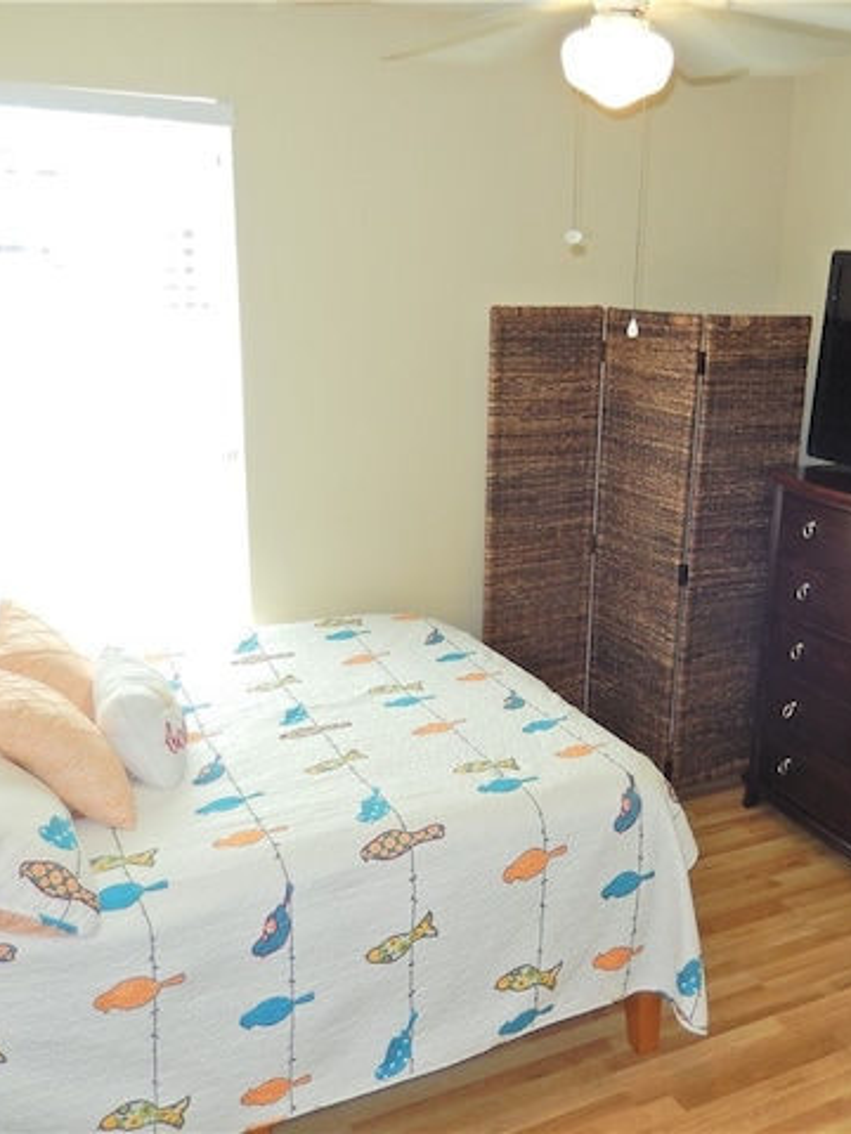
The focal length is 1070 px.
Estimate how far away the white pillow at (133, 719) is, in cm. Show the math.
Edge pixels: (99, 654), (182, 780)
Physical size: about 31.7 cm
Size in the image = sqrt((182 - 99)^2 + (780 - 654)^2) = 151 px
Depth = focal length * physical size / size in the image = 1070 * 31.7 / 151 = 224.6 cm
